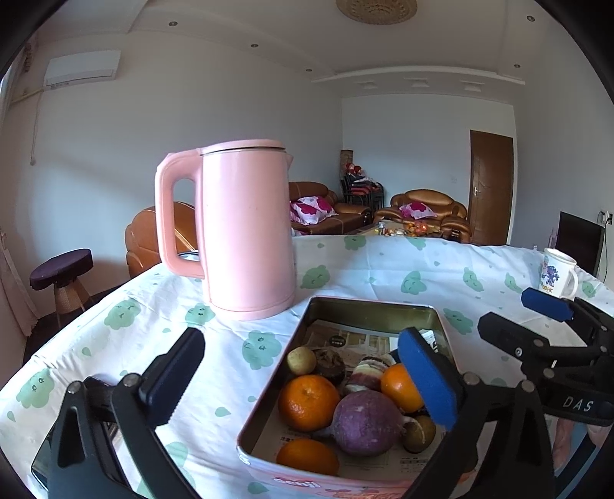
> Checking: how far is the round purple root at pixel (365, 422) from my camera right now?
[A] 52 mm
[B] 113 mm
[B] 113 mm
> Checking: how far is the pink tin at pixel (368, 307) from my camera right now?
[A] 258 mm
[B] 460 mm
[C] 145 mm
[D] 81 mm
[A] 258 mm
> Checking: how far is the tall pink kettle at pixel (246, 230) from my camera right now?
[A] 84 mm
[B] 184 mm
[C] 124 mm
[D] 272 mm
[D] 272 mm
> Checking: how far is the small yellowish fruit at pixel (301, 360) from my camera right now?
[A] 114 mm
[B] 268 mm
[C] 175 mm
[C] 175 mm
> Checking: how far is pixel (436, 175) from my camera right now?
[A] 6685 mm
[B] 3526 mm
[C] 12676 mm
[B] 3526 mm
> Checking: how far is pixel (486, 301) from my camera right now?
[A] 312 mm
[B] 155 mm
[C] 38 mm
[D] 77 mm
[A] 312 mm
